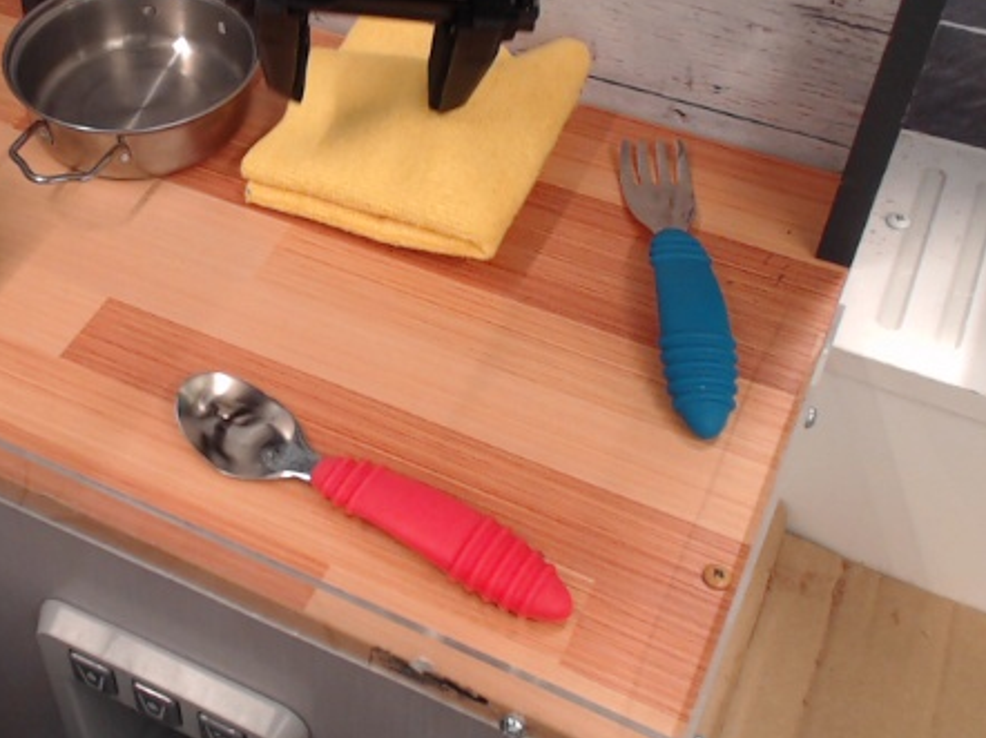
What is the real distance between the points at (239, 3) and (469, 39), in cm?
7.5
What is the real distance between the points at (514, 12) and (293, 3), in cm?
7.1
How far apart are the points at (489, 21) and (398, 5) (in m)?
0.030
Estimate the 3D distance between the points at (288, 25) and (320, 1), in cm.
1.4
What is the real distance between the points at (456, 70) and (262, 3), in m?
0.070
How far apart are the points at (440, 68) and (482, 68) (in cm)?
3.0
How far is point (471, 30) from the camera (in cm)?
43.0
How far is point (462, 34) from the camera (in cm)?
43.2
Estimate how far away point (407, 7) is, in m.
0.436
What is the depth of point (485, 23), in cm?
42.8
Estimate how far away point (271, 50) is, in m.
0.443
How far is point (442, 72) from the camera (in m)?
0.467
